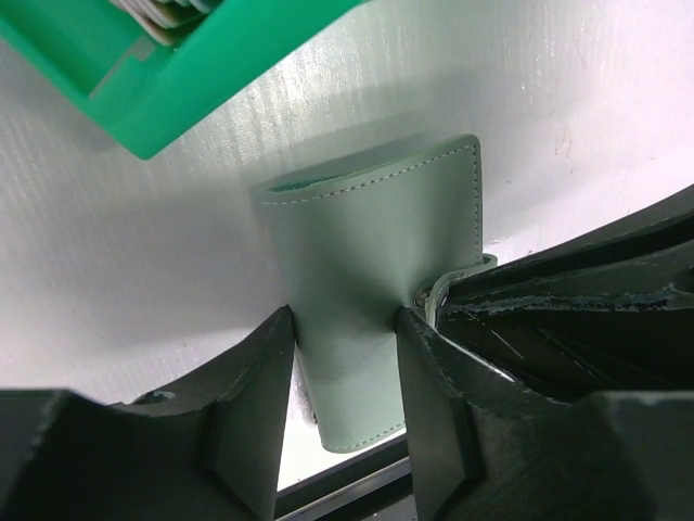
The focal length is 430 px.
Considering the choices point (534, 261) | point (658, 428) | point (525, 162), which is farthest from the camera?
point (525, 162)

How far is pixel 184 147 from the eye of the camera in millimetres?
121

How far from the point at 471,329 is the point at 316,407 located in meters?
0.07

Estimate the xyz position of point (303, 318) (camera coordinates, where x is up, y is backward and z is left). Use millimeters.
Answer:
(-17, -151, 14)

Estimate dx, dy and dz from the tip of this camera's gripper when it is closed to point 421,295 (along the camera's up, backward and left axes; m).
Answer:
(0.008, -0.005, -0.030)

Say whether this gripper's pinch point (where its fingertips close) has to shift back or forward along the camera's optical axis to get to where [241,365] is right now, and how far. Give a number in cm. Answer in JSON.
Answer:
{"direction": "back", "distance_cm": 5.6}

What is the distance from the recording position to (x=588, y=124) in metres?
0.17

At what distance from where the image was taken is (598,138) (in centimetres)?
17.5

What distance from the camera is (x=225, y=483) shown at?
0.07 m

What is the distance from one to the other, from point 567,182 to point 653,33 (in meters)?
0.07

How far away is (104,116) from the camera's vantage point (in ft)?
0.27

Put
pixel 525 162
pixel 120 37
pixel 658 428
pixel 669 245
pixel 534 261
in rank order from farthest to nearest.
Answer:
pixel 525 162 → pixel 534 261 → pixel 669 245 → pixel 120 37 → pixel 658 428

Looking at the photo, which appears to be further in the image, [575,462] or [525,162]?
[525,162]

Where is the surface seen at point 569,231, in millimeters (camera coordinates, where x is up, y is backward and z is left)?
(18, -189, -101)

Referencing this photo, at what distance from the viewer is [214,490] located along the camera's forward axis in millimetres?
65

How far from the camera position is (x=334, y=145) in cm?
13.6

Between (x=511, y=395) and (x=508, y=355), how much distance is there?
0.201 ft

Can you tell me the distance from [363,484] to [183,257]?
0.14 meters

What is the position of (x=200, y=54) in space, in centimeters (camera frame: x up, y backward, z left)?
(3.4, -6.7, 2.2)

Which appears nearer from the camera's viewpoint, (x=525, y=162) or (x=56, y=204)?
(x=56, y=204)

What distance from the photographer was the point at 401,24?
12.8cm

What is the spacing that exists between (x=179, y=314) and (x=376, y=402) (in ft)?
0.27

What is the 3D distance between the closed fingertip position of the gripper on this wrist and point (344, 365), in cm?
1.9

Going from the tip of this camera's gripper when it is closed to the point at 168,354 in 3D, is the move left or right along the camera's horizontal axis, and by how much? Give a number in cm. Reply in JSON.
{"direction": "left", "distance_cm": 5.6}

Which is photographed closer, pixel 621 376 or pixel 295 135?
pixel 621 376

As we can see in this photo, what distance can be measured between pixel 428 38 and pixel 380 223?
60mm

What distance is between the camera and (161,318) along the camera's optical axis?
0.14 metres
